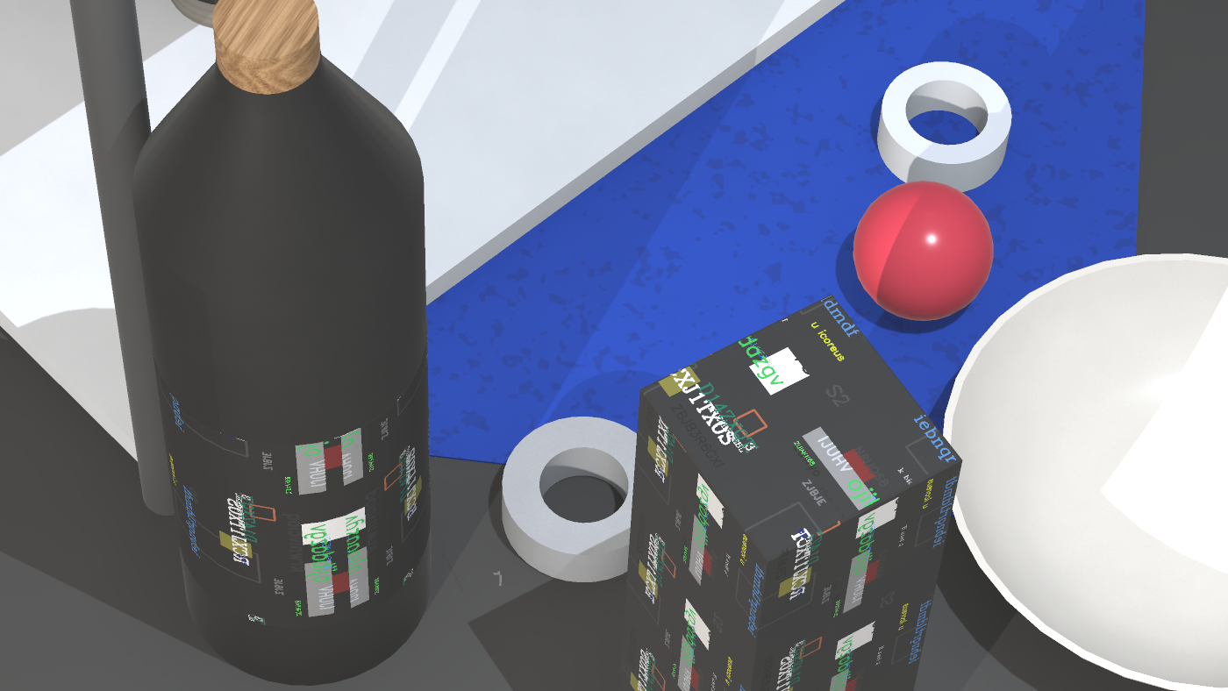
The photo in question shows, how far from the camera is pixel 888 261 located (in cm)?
128.5

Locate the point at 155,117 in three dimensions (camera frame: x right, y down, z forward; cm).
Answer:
(-17.7, -8.8, 134.8)

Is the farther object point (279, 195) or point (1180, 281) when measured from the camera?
point (1180, 281)

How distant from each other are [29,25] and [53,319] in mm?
142

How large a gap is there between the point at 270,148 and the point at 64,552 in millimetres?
292

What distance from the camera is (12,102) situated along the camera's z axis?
135.0 centimetres

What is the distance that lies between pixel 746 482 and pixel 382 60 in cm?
39.2

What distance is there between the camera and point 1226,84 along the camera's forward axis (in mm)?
1392

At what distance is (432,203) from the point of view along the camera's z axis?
1.329 meters

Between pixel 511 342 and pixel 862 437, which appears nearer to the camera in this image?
pixel 862 437

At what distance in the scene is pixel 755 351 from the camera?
105.7cm

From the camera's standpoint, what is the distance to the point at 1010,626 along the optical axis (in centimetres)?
124.8

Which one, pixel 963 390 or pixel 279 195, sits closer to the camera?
pixel 279 195

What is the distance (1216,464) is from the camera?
1283mm

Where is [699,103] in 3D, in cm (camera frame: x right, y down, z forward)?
(3.4, -9.5, 137.4)

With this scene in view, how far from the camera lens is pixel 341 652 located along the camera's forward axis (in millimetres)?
1210

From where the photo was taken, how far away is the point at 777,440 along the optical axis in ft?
3.410

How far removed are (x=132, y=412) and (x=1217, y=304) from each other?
401mm

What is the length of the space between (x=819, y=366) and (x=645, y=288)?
0.276 metres

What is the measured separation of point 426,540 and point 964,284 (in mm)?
228

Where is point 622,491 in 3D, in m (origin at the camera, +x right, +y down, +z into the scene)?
(0.003, 0.053, 1.269)
